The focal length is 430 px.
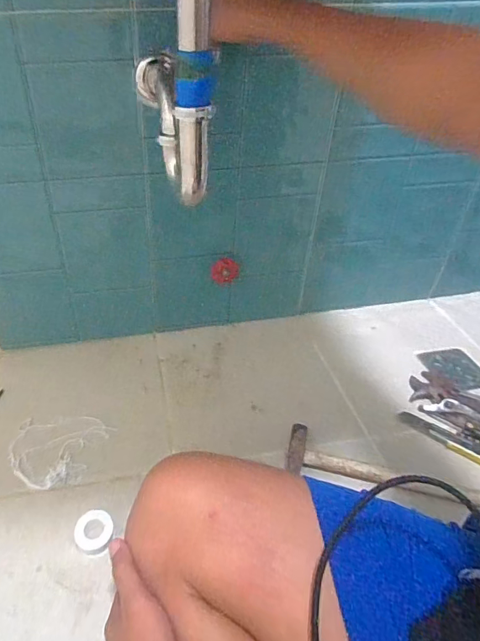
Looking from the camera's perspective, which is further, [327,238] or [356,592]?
[327,238]

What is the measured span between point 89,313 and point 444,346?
697 mm

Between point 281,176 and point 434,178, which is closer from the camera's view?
point 281,176

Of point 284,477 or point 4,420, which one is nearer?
point 284,477

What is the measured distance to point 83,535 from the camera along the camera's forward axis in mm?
547

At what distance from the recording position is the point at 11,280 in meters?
0.695

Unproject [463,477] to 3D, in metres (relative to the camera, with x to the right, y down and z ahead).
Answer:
(0.314, 0.220, 0.694)

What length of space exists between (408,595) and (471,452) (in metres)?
0.370

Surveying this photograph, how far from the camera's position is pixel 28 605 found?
49.1cm

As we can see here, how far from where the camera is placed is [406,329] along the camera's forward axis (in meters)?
0.938

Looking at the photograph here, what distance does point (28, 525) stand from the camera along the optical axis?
56.8 cm

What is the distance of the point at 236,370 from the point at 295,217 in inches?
12.01

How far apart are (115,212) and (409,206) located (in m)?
0.559

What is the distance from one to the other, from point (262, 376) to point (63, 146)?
516 mm

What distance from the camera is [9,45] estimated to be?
49.1 centimetres

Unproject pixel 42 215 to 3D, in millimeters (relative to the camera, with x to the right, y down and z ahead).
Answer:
(-326, -174, 654)

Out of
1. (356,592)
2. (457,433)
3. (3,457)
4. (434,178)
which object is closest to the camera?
(356,592)

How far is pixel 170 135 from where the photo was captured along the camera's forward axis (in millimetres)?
487

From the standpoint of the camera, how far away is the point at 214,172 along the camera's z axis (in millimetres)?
694

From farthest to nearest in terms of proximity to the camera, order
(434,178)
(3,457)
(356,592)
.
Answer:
(434,178) → (3,457) → (356,592)

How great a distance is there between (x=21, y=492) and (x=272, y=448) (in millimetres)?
370

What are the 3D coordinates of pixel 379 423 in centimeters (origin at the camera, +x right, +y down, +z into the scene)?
(21.6, 15.8, 74.1)

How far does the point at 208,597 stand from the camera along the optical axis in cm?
39.8
